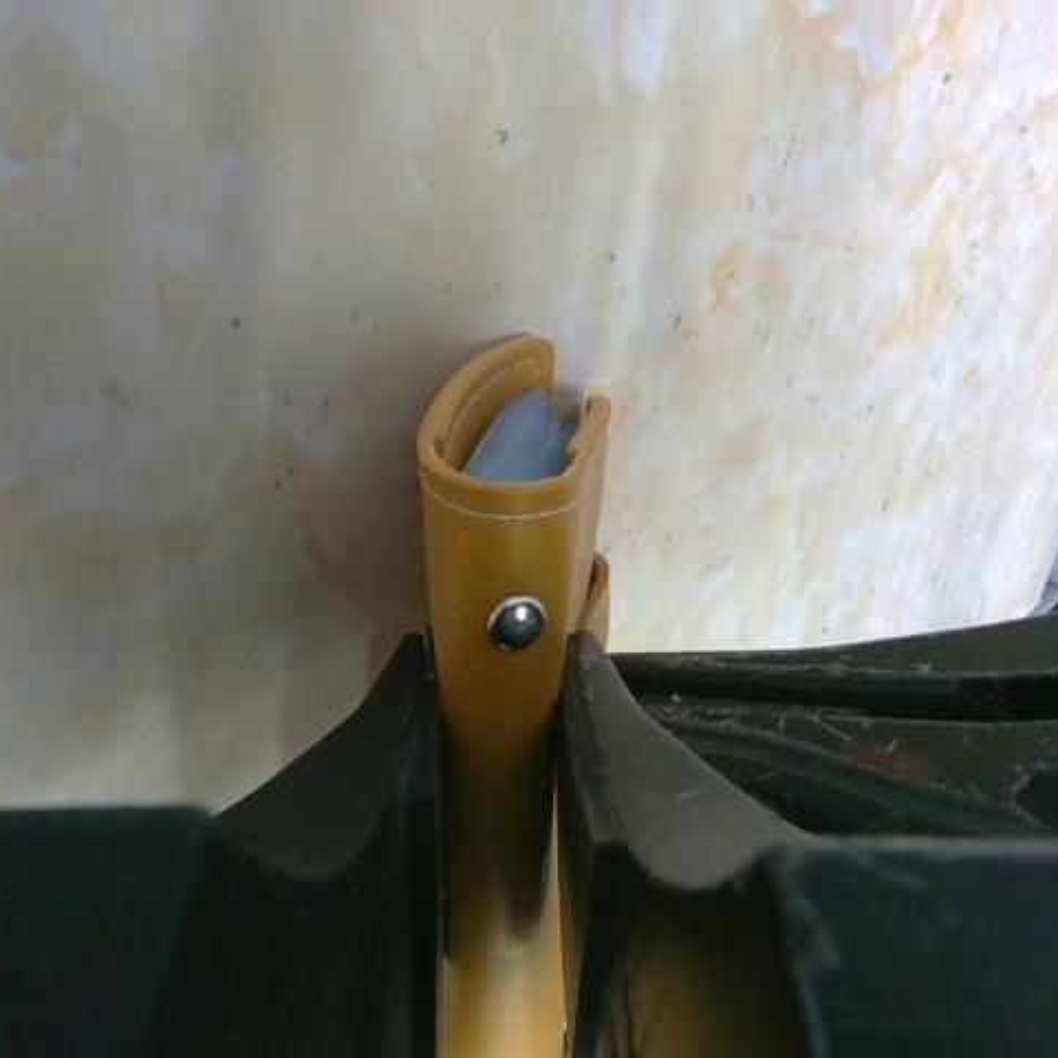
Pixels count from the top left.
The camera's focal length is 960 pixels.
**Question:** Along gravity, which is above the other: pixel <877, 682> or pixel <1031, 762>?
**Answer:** Pixel <1031, 762>.

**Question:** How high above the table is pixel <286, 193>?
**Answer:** Approximately 0.000 metres.

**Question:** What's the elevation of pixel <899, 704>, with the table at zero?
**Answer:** Approximately 0.073 metres.

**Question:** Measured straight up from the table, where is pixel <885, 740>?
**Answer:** Approximately 0.075 metres.

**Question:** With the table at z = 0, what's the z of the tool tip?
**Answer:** Approximately 0.019 metres.

